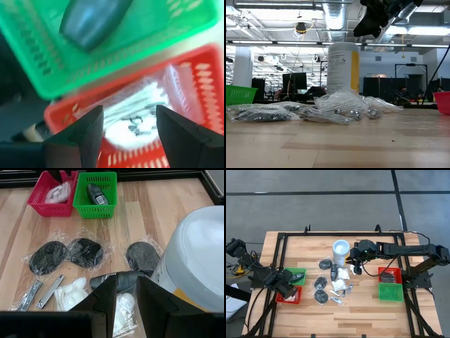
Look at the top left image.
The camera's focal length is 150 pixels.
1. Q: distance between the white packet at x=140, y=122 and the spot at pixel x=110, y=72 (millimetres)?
71
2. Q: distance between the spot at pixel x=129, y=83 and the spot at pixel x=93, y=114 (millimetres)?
64
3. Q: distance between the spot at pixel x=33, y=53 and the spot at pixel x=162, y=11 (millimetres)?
131
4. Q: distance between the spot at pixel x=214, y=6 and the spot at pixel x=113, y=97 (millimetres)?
109
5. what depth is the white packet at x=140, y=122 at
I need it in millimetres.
159
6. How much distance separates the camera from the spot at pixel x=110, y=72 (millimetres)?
118
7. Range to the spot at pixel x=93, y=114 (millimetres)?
87
